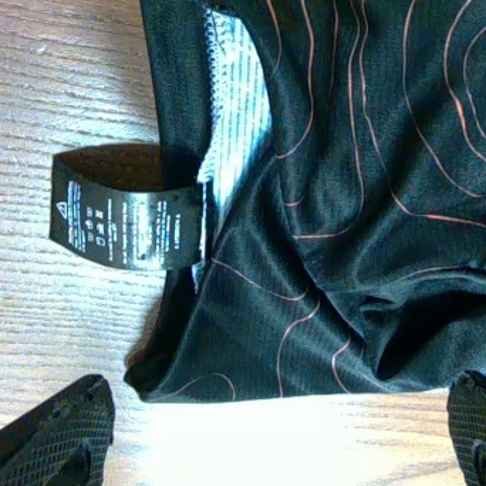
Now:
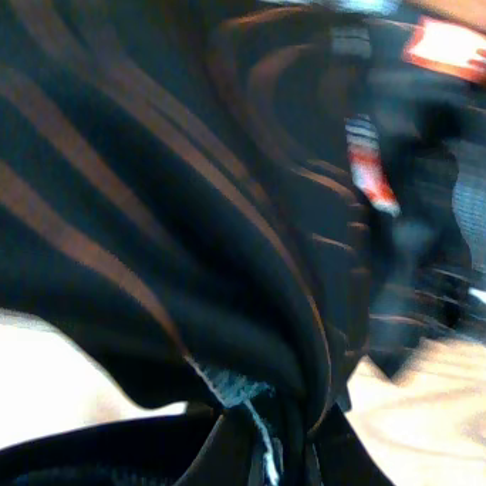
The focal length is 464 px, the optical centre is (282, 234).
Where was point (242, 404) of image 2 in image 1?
on the gripper
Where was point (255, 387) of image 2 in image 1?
on the gripper
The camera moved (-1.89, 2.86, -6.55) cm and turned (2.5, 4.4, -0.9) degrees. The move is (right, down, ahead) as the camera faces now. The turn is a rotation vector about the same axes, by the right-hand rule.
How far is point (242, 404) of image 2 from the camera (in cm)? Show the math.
Match in image 1: it moves with the camera, so can't triangulate
Depth by eye ≈ 7.6 cm
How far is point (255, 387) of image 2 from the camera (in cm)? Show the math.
Match in image 1: it moves with the camera, so can't triangulate
Depth by eye ≈ 8.4 cm
